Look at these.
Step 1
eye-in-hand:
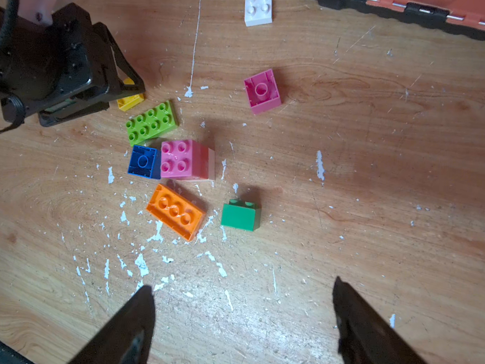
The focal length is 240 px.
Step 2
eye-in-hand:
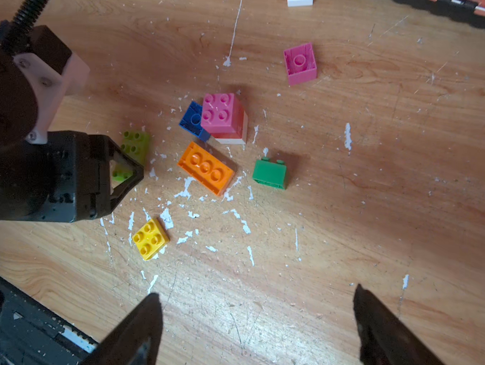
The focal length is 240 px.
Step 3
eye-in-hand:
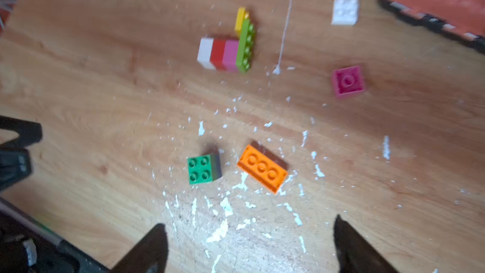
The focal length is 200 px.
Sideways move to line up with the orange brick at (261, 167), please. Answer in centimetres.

right 1.4 cm

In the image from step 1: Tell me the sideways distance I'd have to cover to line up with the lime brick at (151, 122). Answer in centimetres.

left 11.5 cm

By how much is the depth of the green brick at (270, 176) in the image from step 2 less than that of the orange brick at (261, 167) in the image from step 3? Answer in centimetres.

4.5 cm

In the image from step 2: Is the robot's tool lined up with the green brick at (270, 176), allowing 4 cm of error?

yes

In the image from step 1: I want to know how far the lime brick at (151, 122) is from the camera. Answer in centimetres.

29.0 cm

